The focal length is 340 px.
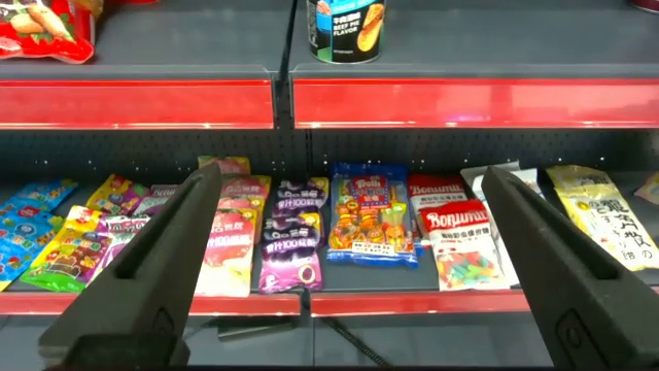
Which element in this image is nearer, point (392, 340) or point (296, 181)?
point (296, 181)

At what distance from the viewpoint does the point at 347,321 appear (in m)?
0.931

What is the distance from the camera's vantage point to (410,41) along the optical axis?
313 millimetres

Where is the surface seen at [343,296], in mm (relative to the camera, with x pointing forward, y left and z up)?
(581, -27, -174)

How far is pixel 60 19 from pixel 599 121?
471mm

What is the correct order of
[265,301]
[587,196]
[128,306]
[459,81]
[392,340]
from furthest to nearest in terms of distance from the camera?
[392,340] → [587,196] → [265,301] → [459,81] → [128,306]

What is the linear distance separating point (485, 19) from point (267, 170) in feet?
1.724

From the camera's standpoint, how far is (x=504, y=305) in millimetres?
594

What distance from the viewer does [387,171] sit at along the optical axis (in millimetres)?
722

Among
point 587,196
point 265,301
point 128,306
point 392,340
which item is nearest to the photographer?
point 128,306

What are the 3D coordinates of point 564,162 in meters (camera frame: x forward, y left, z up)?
(0.770, -0.544, 0.075)

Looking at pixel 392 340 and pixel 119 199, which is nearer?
pixel 119 199

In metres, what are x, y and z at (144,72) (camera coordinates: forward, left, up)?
(0.278, 0.152, 0.101)

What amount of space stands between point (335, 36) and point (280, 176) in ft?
1.658

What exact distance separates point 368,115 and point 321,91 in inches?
1.71

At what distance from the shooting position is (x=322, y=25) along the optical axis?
27.0 centimetres

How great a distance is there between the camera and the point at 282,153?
2.390 feet

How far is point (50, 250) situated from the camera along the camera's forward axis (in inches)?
25.34

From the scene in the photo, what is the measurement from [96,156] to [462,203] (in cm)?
78.2

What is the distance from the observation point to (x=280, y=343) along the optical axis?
2.927ft

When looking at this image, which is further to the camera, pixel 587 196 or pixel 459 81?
pixel 587 196

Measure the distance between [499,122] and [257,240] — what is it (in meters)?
0.476

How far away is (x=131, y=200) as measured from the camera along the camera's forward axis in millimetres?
714
